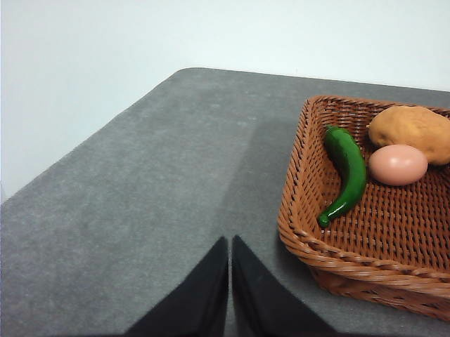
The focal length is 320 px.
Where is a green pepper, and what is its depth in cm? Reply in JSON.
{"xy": [346, 172], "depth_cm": 32.9}
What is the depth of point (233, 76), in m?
0.71
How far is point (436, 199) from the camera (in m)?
0.33
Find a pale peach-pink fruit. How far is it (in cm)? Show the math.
Position in the image: (397, 165)
Endpoints: (398, 144), (398, 185)
Apparent span = 185 - 144 = 41 px
Actual span: about 4.4 cm
Distance = focal length * actual span / apparent span = 320 * 4.4 / 41 = 34.3 cm
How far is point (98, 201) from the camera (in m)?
0.32
